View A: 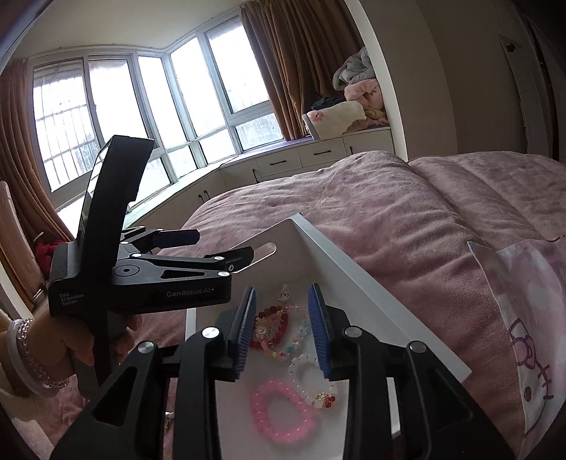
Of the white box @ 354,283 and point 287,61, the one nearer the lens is the white box @ 354,283.
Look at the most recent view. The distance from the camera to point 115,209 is 92 millimetres.
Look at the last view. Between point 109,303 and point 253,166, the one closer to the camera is point 109,303.
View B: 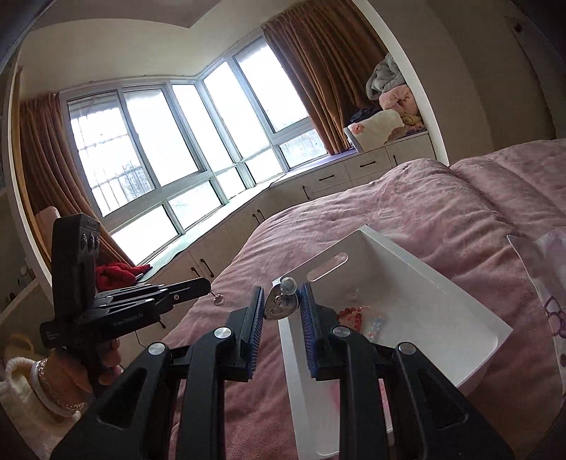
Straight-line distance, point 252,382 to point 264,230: 625 millimetres.
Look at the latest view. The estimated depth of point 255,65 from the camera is 1907 millimetres.
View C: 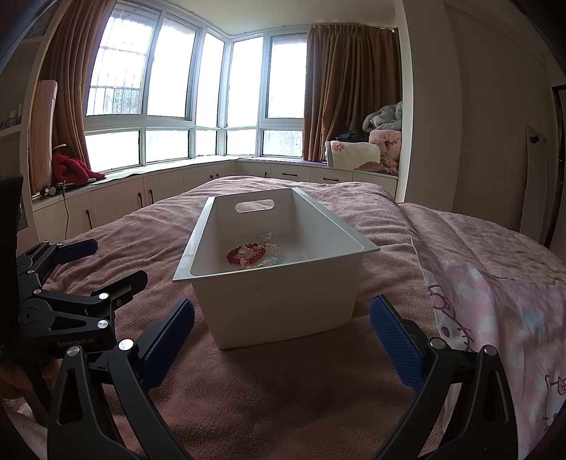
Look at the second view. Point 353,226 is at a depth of 565 millimetres.
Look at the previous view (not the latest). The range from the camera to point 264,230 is 859 millimetres.
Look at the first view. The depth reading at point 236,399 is 174 millimetres.
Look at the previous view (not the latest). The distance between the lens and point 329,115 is 1802 millimetres.
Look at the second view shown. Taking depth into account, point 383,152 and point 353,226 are 1168 millimetres apart.
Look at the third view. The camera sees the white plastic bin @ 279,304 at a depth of 189 millimetres.
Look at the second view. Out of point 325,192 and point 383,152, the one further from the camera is point 325,192.
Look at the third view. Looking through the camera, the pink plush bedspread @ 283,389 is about 153 millimetres away.
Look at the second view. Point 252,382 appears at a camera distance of 288 millimetres.
